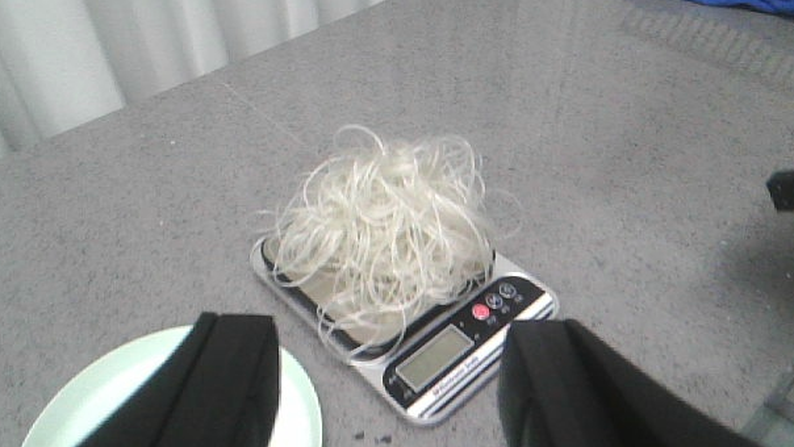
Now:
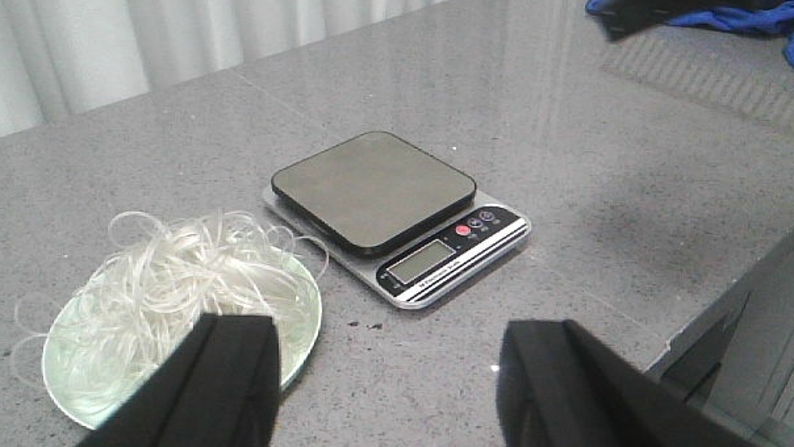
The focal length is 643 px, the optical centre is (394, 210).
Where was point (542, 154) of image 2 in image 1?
[565, 190]
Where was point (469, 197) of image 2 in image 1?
[487, 265]
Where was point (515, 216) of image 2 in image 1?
[540, 290]
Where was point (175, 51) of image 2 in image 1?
[150, 58]
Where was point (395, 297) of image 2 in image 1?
[405, 411]
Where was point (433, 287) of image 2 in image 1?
[449, 395]
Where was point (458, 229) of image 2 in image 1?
[475, 310]
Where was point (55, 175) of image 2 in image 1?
[21, 227]
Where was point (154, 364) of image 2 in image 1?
out of view
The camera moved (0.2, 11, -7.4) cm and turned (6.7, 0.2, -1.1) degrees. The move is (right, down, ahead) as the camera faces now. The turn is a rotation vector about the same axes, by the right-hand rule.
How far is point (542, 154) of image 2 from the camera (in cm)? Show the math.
Same point in image 1: (565, 190)
Lens distortion: small
Corrected for the turn = (565, 190) rotated by (-6.7, -0.2, 1.1) degrees = (563, 269)
Disparity in y = 269 - 154 = 115 px
Pixels from centre = 269 - 210 = 59 px
Depth = (focal length · move down - pixels from centre · move ahead) / disparity = (643 · 11 - 59 · (-7.4)) / 115 = (7073 - (-436.6)) / 115 = 7509.6 / 115 = 65.3 cm
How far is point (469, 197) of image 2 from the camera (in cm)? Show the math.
Same point in image 1: (487, 265)
Lens distortion: small
Corrected for the turn = (487, 265) rotated by (-6.7, -0.2, 1.1) degrees = (484, 344)
Disparity in y = 344 - 197 = 147 px
Pixels from centre = 344 - 210 = 134 px
Depth = (focal length · move down - pixels from centre · move ahead) / disparity = (643 · 11 - 134 · (-7.4)) / 147 = (7073 - (-991.6)) / 147 = 8064.6 / 147 = 54.9 cm
